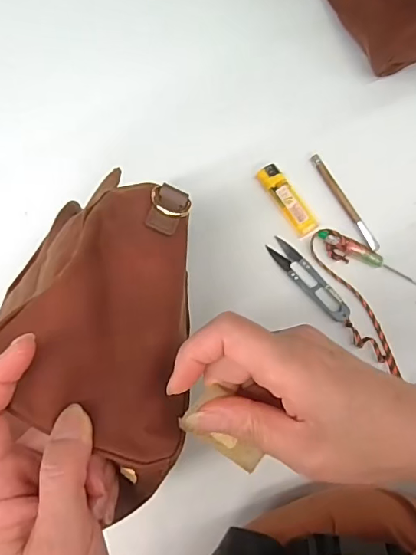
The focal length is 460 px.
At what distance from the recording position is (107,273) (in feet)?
0.942

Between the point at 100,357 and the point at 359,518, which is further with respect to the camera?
the point at 359,518

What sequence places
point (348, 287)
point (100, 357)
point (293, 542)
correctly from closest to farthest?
point (100, 357) → point (293, 542) → point (348, 287)

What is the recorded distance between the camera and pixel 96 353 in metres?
0.267

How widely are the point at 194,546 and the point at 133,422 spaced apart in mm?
271

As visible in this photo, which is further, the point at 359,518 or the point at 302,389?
the point at 359,518

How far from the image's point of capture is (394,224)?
0.441 metres

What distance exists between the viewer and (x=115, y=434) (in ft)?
0.805

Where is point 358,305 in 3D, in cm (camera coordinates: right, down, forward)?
(14.5, 2.7, 43.8)

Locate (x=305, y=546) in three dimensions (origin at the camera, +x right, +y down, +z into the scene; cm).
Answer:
(6.8, 18.6, 32.7)

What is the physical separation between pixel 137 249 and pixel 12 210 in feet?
0.925

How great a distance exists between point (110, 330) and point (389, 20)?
1.187ft

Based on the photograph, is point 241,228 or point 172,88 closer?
point 241,228

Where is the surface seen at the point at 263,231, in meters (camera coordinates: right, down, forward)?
(0.056, -0.046, 0.465)

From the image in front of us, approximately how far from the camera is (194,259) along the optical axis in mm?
470

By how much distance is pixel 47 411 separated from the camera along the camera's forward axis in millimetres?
247

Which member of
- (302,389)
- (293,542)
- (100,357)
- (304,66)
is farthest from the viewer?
(304,66)

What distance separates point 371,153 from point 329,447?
33.6 cm

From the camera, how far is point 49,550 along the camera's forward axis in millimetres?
212

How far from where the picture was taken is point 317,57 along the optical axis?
479 millimetres

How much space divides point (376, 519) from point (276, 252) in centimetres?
24.0

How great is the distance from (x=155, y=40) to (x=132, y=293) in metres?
0.375

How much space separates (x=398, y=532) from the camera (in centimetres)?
32.9
